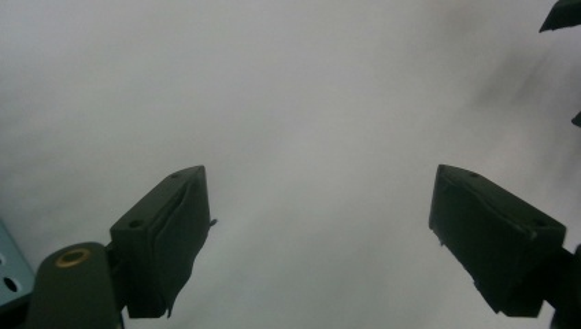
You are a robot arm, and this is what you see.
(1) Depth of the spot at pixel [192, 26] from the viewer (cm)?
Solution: Its depth is about 21.9cm.
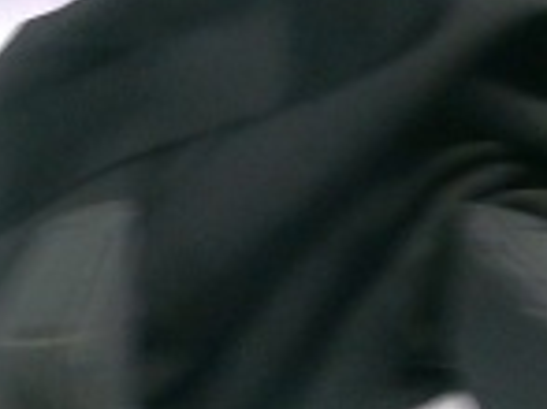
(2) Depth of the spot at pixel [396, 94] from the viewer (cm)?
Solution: Its depth is about 16.3cm.
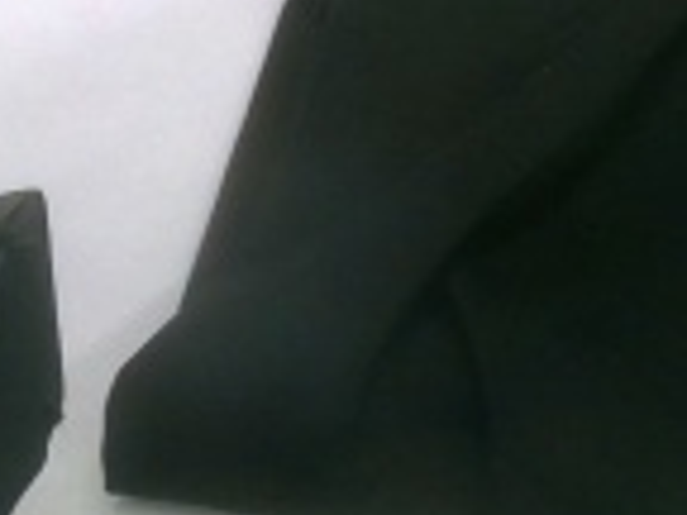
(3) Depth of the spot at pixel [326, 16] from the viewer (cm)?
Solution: Its depth is about 20.7cm.
